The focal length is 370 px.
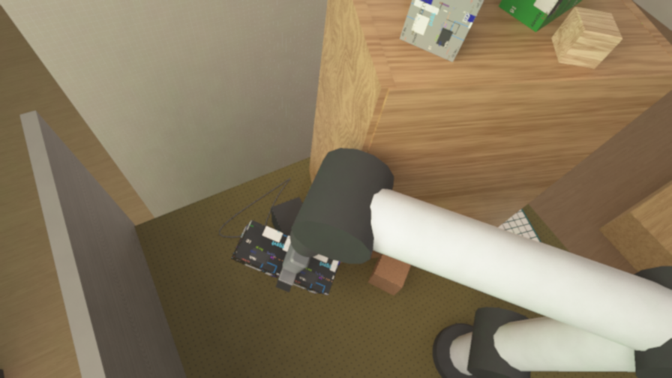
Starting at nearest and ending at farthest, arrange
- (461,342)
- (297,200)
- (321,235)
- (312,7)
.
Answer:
(321,235) < (461,342) < (297,200) < (312,7)

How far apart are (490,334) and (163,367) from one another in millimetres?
554

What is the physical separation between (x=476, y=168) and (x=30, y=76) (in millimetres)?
2512

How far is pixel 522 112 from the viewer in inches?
18.03

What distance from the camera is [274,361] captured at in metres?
0.760

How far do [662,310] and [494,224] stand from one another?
477 millimetres

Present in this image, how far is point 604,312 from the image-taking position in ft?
1.231

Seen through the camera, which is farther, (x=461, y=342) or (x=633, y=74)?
(x=461, y=342)

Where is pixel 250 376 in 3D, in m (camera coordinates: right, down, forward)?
(-0.173, 0.379, 0.741)

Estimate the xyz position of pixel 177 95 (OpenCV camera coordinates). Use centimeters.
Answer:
(-44.1, -26.0, 102.2)

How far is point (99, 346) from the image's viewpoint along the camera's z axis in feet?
1.310

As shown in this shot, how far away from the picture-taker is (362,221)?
0.408 meters

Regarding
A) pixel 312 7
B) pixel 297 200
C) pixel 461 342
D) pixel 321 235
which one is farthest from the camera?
pixel 312 7

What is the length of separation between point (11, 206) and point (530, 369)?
6.958 feet

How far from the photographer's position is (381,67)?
1.284ft

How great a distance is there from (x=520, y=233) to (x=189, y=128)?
3.304 ft

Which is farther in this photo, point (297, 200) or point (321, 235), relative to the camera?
point (297, 200)

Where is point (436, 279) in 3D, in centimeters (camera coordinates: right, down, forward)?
(24.3, 21.9, 89.0)

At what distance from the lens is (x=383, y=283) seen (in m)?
0.827

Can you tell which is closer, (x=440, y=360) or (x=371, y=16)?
(x=371, y=16)

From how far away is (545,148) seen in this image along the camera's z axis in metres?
0.555

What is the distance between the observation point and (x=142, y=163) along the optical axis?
3.840 ft

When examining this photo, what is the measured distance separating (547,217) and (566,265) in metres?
1.873
